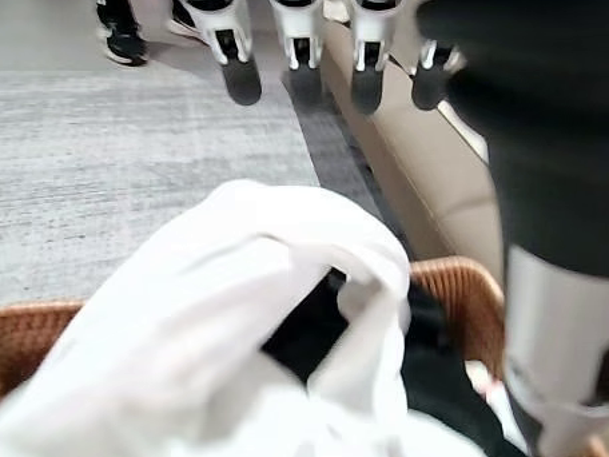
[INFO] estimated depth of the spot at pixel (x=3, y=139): 88.3 centimetres
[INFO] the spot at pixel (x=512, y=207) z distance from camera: 7.2 centimetres
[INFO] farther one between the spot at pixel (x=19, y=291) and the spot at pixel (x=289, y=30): The spot at pixel (x=19, y=291)
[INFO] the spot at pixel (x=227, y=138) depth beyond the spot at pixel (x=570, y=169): 88.7 centimetres
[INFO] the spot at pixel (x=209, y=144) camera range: 92.4 centimetres
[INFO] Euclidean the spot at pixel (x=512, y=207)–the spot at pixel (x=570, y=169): 1.5 centimetres
